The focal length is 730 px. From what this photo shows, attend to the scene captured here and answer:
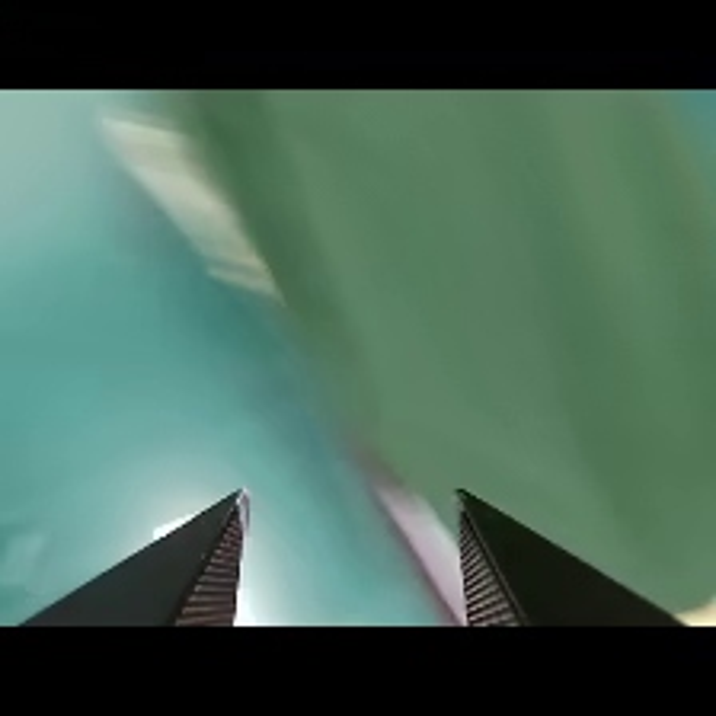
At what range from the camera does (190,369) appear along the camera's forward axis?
0.485m

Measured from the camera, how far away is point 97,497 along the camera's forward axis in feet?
1.609

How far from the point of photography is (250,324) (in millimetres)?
479

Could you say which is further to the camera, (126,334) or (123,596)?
(126,334)

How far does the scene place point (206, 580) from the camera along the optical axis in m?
0.135

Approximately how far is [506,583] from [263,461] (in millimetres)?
350

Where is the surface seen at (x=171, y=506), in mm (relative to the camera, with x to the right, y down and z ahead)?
(-92, 71, 480)

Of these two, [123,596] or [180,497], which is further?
[180,497]

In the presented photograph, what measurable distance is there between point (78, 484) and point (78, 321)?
111 mm

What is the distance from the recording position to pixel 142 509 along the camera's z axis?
0.484 meters

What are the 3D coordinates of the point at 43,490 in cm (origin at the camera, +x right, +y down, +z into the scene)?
(-18.1, 6.3, 49.6)

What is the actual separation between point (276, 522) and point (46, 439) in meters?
0.170

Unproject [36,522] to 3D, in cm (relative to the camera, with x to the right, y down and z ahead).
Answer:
(-18.6, 8.5, 49.7)

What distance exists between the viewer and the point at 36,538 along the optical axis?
0.497 meters

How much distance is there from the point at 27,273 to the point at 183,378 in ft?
0.446

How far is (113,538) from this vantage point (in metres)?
0.487

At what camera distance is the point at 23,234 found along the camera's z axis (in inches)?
20.03

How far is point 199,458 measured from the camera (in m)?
0.479

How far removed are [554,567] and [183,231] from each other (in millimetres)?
417

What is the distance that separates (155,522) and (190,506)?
2.7 centimetres
